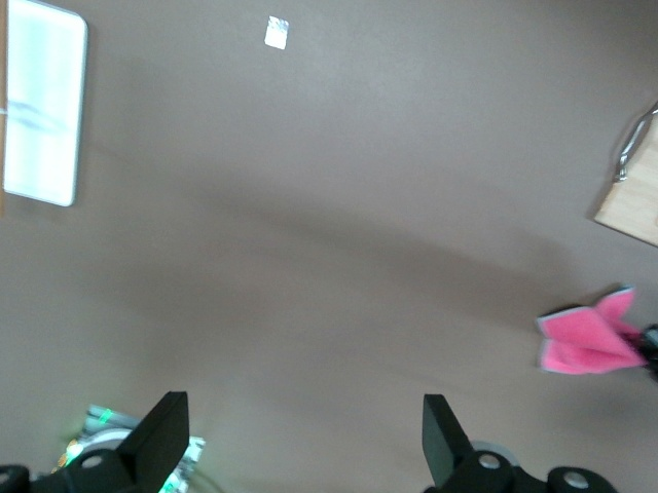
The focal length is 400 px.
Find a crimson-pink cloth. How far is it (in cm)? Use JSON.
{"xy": [588, 338], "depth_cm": 64.0}
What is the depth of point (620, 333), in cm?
64.7
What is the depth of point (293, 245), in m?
0.582
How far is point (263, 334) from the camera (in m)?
0.626
